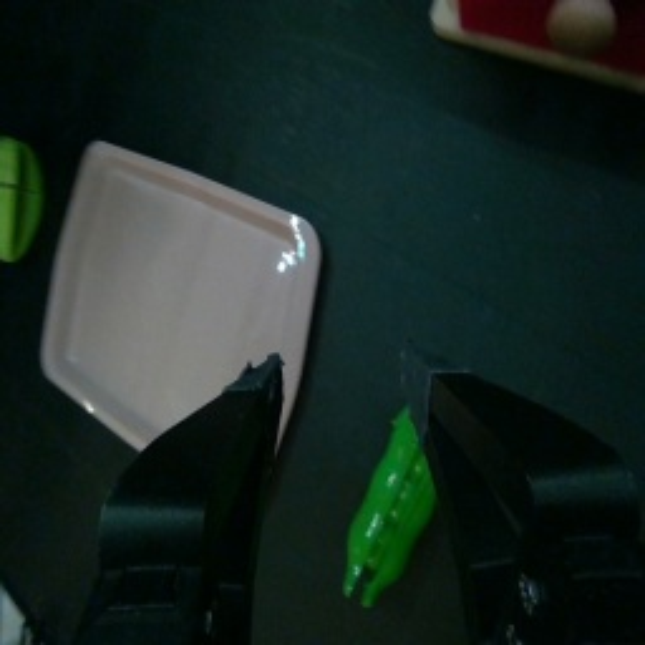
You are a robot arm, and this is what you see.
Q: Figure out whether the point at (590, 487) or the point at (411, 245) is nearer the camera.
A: The point at (590, 487).
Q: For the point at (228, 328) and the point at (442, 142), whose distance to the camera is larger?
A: The point at (228, 328).
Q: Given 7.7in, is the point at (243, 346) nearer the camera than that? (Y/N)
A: N.
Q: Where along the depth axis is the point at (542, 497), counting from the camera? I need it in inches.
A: 2.9in.
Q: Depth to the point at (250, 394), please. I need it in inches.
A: 4.4in.
